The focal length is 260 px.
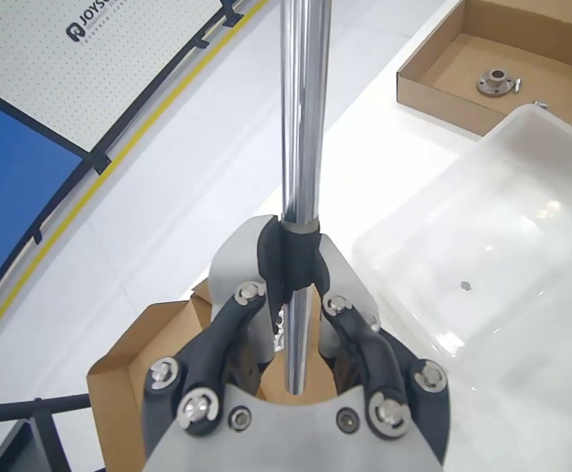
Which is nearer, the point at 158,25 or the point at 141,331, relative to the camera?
the point at 141,331

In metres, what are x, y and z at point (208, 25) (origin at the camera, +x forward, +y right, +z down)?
(1.685, -0.519, -1.409)

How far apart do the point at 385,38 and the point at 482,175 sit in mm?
1312

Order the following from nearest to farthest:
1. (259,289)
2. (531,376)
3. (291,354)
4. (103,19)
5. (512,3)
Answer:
(259,289)
(291,354)
(531,376)
(512,3)
(103,19)

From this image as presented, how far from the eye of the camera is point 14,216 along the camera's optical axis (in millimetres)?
1429

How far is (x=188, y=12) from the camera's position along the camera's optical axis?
1.558 meters

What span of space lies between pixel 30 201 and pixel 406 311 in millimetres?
2048

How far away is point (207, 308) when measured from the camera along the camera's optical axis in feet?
1.353

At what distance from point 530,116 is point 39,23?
6.313ft

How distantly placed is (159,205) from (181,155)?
31.2 cm

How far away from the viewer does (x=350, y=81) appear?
1.290 meters

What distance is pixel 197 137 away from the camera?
4.832ft

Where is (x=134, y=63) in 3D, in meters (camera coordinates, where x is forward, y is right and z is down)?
(1.490, -0.908, -1.032)

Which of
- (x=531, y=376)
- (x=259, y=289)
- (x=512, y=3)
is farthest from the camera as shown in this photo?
(x=512, y=3)

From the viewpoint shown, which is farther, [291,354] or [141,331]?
[141,331]

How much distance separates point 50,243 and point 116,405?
5.863ft

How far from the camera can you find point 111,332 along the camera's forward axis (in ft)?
4.250

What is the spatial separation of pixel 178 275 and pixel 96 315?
0.563 metres

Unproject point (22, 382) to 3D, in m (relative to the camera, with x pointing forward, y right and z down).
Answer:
(1.422, -1.605, 0.888)

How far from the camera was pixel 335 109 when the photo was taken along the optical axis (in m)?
1.274

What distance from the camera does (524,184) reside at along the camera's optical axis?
0.357 meters

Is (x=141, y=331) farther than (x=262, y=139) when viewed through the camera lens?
No

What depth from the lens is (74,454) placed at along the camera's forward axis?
3.686ft
